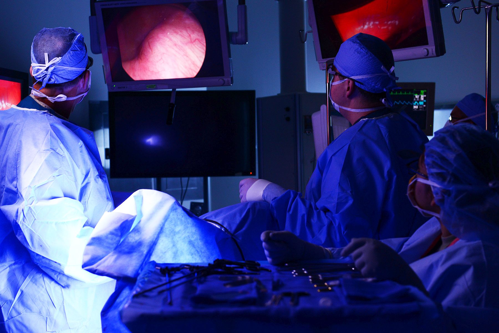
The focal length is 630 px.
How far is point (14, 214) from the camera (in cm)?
191.5
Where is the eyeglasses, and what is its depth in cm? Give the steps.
Pixel: (341, 75)
Opposite edges: (329, 74), (359, 82)
Apparent size = √((359 − 329)² + (82 − 74)²) = 31 px
Physical size ≈ 11.5 cm
Depth = focal length × physical size ÷ apparent size = 630 × 11.5 ÷ 31 = 233.7 cm
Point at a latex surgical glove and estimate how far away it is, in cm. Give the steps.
Pixel: (381, 262)
Opposite edges: (347, 245), (427, 292)
Apparent size = √((427 − 347)² + (292 − 245)²) = 93 px
Physical size ≈ 22.1 cm
Depth = focal length × physical size ÷ apparent size = 630 × 22.1 ÷ 93 = 149.7 cm
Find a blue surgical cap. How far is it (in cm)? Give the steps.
Pixel: (367, 63)
Opposite edges: (343, 42), (396, 88)
Apparent size = √((396 − 343)² + (88 − 42)²) = 70 px
Physical size ≈ 24.2 cm
Depth = focal length × physical size ÷ apparent size = 630 × 24.2 ÷ 70 = 217.8 cm
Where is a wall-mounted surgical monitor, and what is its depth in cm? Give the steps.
Pixel: (184, 140)
Opposite edges: (109, 135), (254, 132)
Apparent size = √((254 − 109)² + (135 − 132)²) = 145 px
Physical size ≈ 81.7 cm
Depth = focal length × physical size ÷ apparent size = 630 × 81.7 ÷ 145 = 355.0 cm
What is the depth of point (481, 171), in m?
1.527
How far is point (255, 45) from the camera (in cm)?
422.1
